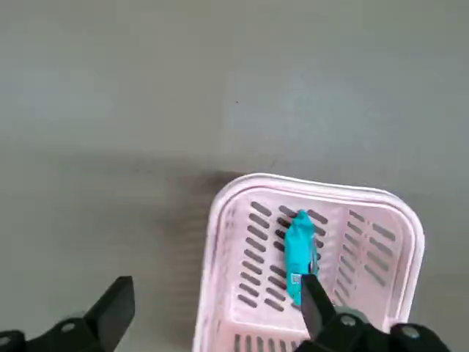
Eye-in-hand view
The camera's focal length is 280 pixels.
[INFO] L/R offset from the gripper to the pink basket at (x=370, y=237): Right: 16.4 cm.
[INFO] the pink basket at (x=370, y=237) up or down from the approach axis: Down.
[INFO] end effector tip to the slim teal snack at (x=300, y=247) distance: 23.5 cm.
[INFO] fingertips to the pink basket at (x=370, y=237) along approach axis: 16.8 cm.
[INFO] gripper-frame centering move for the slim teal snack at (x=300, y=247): Right: 9.2 cm / down: 6.1 cm.
